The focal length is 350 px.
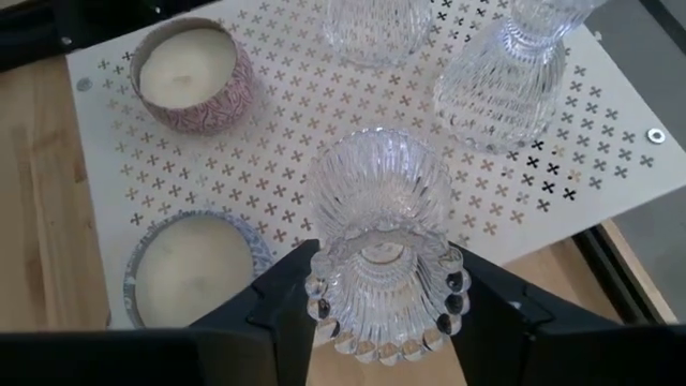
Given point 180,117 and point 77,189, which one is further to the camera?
point 77,189

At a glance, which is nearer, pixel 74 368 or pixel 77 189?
pixel 74 368

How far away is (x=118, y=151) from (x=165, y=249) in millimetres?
93

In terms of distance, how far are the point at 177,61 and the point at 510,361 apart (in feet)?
0.67

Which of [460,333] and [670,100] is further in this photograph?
[670,100]

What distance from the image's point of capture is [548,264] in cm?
32.1

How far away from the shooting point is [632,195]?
18.2 cm

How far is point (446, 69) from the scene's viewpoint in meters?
0.21

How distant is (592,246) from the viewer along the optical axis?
310mm

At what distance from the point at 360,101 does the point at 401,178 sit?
0.13 m

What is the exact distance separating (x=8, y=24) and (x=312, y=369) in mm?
533

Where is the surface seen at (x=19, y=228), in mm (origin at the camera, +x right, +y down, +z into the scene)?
(-344, 37, 359)

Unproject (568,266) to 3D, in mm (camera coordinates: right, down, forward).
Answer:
(202, 67, 319)

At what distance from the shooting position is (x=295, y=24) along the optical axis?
0.23 meters

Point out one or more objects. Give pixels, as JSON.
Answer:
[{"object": "clear ribbed glass holder", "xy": [381, 198]}]

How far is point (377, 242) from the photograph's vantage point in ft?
0.27

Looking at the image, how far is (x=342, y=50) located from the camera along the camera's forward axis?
220 mm

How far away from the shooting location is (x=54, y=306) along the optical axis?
0.33m
